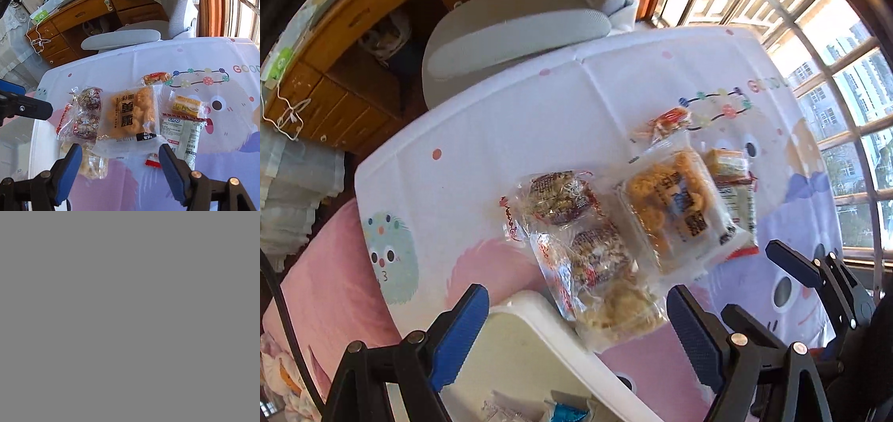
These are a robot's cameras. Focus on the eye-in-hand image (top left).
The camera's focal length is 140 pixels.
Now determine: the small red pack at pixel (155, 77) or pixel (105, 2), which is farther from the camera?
pixel (105, 2)
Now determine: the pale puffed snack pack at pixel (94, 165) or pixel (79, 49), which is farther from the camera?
pixel (79, 49)
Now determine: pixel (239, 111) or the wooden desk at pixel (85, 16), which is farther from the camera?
wooden desk at pixel (85, 16)
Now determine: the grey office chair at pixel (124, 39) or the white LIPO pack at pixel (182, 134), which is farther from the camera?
grey office chair
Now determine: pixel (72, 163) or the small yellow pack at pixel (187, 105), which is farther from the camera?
small yellow pack at pixel (187, 105)
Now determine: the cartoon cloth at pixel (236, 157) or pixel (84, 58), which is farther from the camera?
pixel (84, 58)
